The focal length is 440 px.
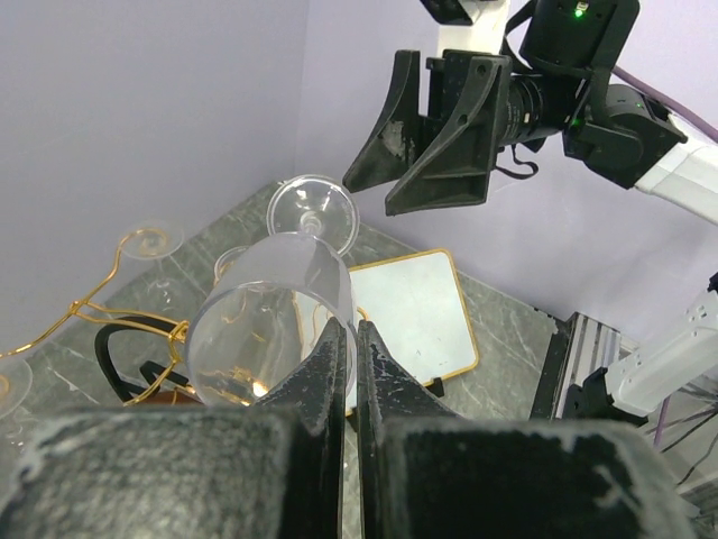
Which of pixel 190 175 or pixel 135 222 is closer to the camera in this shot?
pixel 135 222

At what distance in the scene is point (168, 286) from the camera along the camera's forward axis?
0.779m

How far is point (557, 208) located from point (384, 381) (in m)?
0.809

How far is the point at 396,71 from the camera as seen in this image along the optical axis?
0.351 metres

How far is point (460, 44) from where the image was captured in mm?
322

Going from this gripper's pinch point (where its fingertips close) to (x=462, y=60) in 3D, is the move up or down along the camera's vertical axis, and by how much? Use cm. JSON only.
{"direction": "up", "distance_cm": 16.7}

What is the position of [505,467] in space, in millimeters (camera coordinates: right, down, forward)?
(11, 14, 31)

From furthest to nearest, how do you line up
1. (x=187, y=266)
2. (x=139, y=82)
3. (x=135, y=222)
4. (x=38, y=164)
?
(x=187, y=266) → (x=135, y=222) → (x=139, y=82) → (x=38, y=164)

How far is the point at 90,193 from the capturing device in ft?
2.017

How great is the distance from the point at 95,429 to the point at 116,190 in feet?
2.359

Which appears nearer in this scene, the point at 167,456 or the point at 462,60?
the point at 167,456

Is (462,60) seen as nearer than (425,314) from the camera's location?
Yes

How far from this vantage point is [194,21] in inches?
24.63

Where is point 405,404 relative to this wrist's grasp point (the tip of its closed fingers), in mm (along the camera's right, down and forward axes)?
(7, 5, -71)

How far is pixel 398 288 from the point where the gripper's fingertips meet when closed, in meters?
0.571

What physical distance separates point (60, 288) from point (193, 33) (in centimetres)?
42.3

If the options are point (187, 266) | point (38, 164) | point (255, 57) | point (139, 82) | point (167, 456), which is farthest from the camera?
point (187, 266)

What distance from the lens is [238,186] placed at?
3.055ft

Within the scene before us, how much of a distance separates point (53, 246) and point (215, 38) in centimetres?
38.9

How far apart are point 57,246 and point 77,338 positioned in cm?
15.9

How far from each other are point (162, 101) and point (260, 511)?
2.390ft

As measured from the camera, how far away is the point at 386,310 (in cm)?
70.0

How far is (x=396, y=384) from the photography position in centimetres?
8.9

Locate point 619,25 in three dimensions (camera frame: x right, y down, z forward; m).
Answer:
(0.167, -0.158, 0.277)

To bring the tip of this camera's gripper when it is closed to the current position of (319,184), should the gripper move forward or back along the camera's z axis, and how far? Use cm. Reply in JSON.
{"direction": "forward", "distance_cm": 16.9}

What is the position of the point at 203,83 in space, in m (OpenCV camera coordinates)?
(-0.247, -0.302, 0.699)

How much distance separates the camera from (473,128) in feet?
0.992
